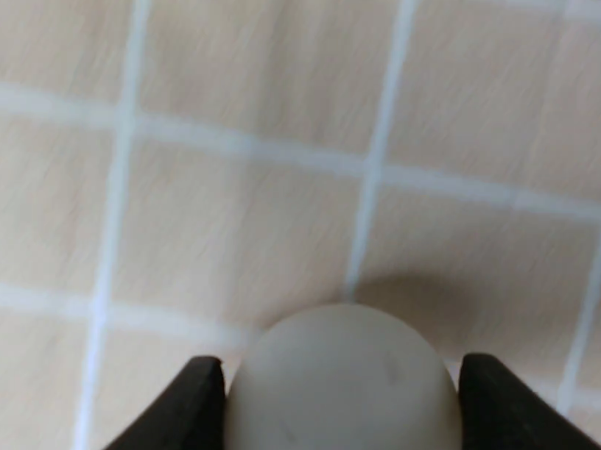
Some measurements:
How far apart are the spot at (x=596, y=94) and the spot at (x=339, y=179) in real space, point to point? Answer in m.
About 0.05 metres apart.

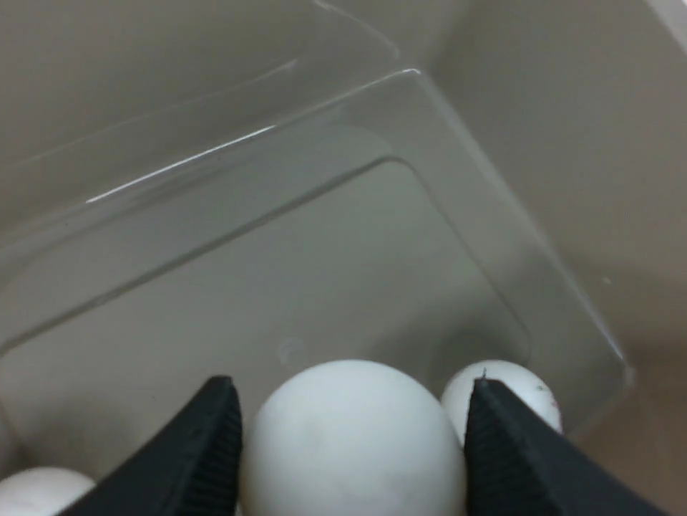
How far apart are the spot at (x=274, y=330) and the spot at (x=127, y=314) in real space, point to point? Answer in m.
About 0.05 metres apart.

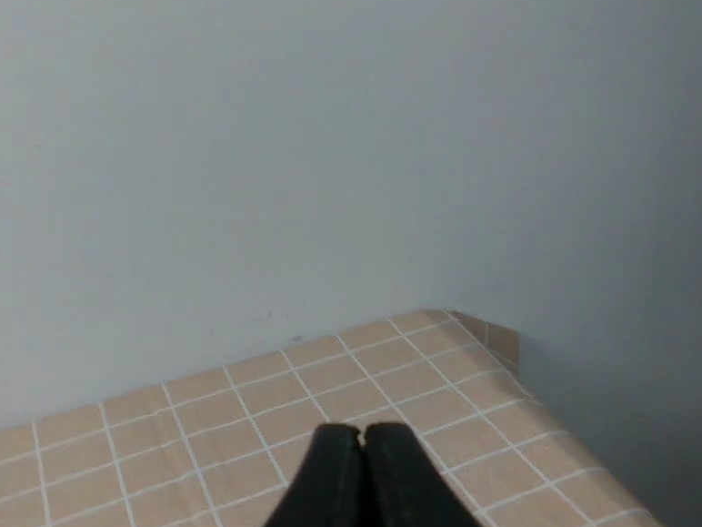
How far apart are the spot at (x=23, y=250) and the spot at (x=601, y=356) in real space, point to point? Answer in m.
About 0.54 metres apart.

